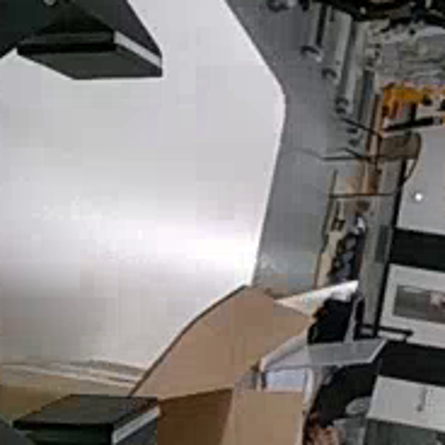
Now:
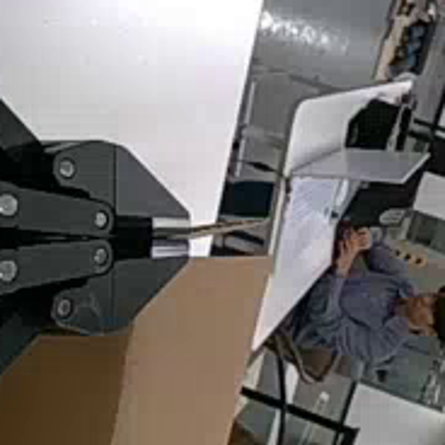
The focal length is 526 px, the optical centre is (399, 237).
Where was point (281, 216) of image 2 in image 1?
hidden
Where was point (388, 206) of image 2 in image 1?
[354, 396]
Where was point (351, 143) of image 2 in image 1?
[313, 340]
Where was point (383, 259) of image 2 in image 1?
out of view
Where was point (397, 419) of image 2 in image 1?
out of view
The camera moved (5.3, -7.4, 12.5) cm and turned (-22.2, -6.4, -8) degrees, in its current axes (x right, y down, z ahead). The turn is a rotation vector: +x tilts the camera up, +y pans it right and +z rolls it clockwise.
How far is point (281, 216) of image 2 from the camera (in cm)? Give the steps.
In image 1: hidden, so can't triangulate
Depth by eye: about 109.5 cm
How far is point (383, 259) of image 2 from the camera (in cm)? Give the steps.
In image 1: out of view, so can't triangulate
Depth by eye: about 219.2 cm
